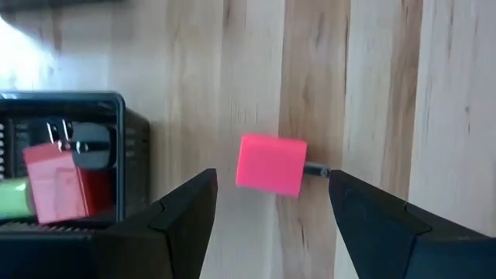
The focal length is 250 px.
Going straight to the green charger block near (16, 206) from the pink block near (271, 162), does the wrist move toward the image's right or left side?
Left.
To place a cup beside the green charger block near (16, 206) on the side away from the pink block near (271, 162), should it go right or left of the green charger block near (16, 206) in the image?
Left.
